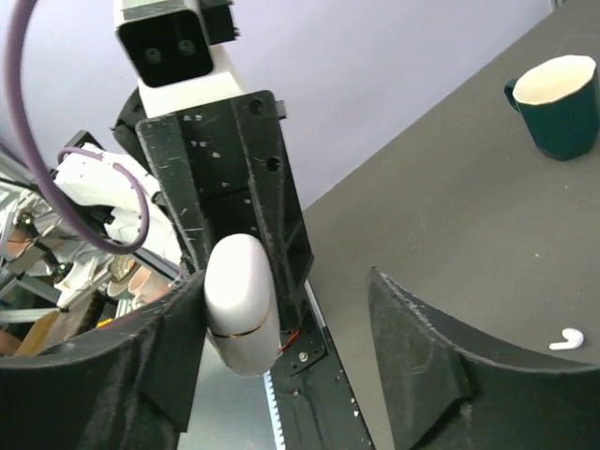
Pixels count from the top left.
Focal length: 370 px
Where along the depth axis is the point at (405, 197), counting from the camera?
About 64.1 cm from the camera.
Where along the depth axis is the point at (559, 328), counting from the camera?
About 38.0 cm from the camera.
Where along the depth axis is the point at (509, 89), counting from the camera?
About 51.1 cm from the camera.
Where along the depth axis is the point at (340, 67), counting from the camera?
About 71.3 cm from the camera.
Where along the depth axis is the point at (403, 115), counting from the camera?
About 79.5 cm from the camera.
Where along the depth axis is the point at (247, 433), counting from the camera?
About 53.5 cm from the camera.
